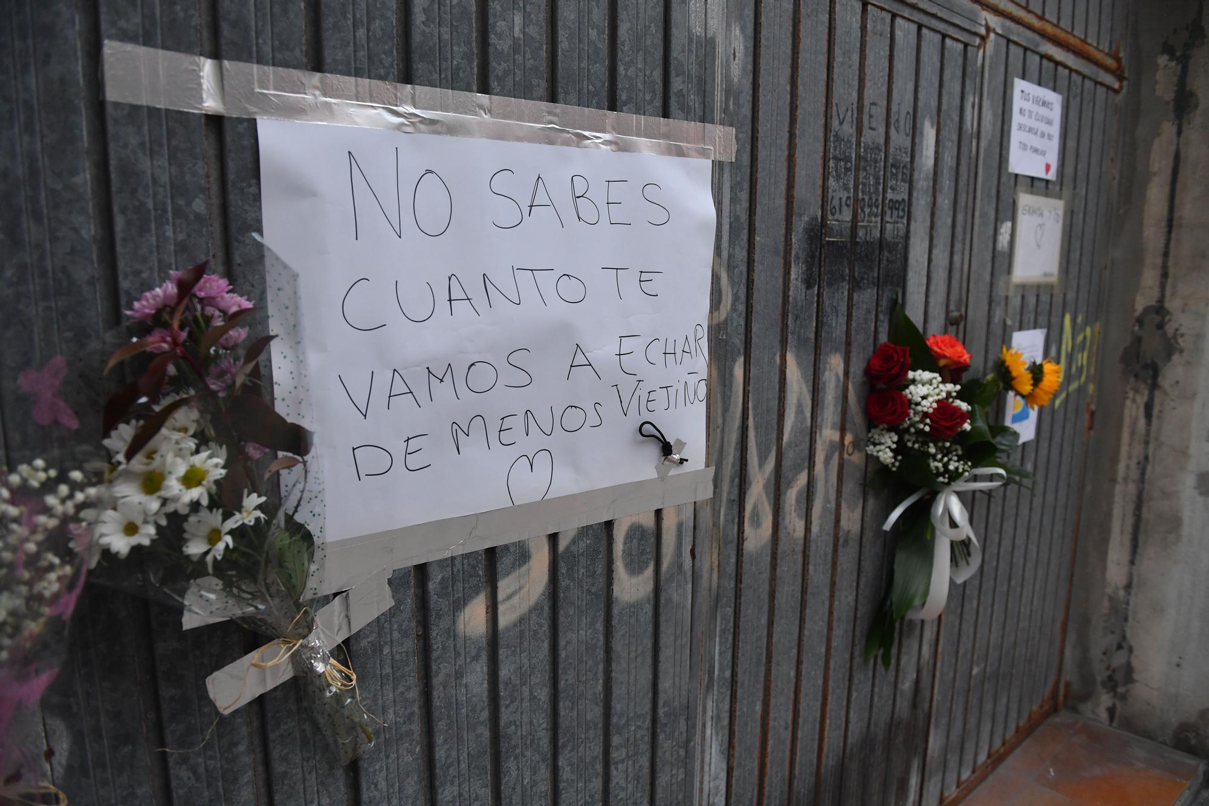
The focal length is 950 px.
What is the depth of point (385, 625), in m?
0.90
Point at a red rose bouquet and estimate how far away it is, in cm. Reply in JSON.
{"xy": [930, 467], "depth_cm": 137.8}
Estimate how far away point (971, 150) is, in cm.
147.7
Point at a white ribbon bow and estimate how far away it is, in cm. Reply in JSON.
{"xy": [948, 536], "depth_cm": 141.9}
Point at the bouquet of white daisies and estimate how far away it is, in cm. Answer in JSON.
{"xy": [214, 489], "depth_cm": 72.6}
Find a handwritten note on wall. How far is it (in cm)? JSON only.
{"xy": [489, 316], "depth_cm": 91.4}
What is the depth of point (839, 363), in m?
1.32
